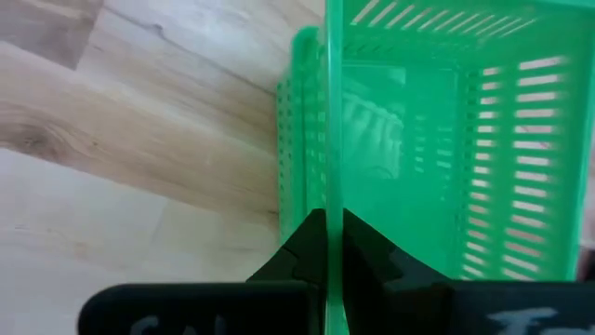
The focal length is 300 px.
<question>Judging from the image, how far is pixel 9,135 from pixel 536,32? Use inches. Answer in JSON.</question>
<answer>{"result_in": 9.8}</answer>
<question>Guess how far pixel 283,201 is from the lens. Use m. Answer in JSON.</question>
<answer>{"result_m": 0.183}</answer>
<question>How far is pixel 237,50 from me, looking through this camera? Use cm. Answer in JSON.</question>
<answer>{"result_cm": 16.6}</answer>
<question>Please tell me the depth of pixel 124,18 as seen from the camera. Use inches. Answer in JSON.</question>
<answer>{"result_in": 5.6}</answer>
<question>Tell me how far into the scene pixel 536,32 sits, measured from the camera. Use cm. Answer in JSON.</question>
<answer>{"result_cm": 14.2}</answer>
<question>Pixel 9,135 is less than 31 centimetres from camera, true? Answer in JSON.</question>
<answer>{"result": true}</answer>
